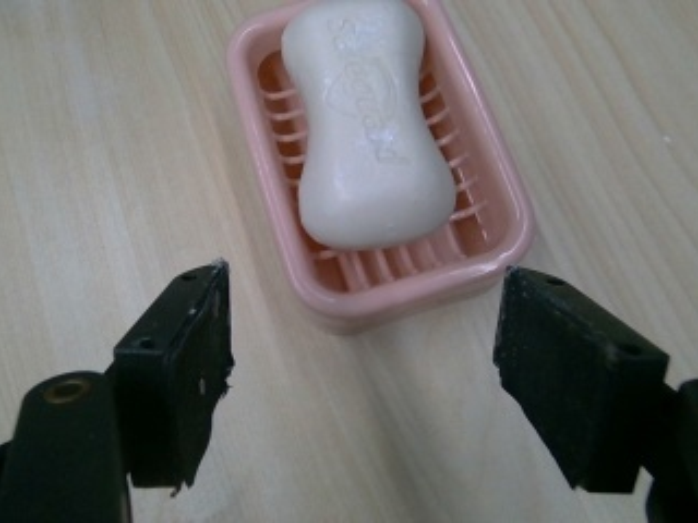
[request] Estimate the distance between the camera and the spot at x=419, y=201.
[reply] 148 mm
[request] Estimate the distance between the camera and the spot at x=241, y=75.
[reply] 171 mm
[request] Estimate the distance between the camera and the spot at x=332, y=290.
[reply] 155 mm
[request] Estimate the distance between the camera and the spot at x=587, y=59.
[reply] 213 mm
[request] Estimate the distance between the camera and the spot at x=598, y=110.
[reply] 207 mm
